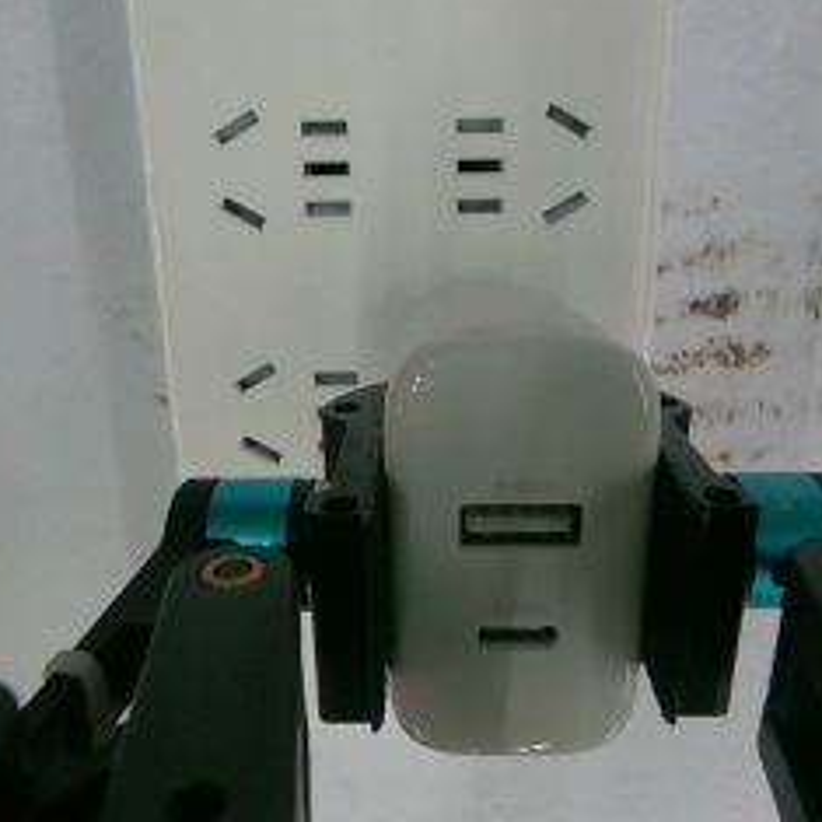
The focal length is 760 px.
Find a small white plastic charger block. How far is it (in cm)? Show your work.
Position in the image: (519, 421)
Opposite edges: (393, 536), (645, 536)
Span in the image = 645 − 393 = 252 px
True span ≈ 2.9 cm
Distance = focal length × true span / span in the image = 760 × 2.9 / 252 = 8.7 cm
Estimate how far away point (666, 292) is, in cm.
16.0
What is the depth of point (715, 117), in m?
0.150
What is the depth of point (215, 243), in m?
0.129
